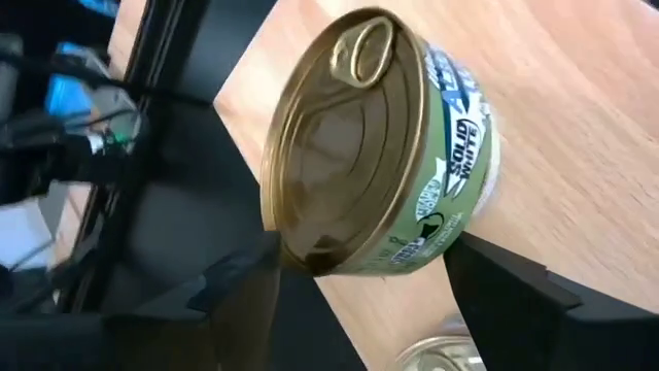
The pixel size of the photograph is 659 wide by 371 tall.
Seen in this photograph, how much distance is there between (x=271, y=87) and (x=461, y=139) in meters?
0.18

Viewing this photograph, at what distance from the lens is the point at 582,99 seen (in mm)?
138

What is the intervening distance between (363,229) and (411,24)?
0.14 meters

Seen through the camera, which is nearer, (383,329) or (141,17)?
(383,329)

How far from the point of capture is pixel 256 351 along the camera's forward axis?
8.2 centimetres

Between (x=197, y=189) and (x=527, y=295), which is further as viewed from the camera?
(x=197, y=189)

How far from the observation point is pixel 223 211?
331 mm

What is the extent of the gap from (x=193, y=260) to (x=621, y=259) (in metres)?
0.36

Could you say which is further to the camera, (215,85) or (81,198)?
(81,198)

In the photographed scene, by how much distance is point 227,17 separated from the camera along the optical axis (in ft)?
1.06

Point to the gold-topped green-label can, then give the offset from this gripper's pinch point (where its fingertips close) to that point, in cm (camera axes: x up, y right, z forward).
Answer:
(381, 144), offset (2.9, 0.1, -2.6)

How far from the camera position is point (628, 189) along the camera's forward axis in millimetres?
131

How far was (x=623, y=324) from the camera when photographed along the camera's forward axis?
0.156 ft

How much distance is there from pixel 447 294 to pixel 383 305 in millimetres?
38

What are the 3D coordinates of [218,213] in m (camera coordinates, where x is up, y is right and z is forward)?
(-0.027, -0.117, 0.336)

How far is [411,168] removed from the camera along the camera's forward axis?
0.247 ft

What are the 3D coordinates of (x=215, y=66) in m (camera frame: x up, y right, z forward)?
(0.120, -0.120, 0.332)

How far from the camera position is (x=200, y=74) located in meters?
0.35
